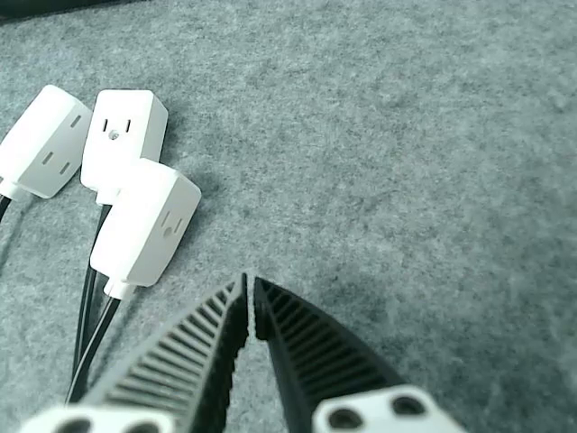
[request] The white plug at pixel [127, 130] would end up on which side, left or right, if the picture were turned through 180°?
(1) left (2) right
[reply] (2)
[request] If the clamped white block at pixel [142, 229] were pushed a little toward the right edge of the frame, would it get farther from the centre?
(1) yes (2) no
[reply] (2)
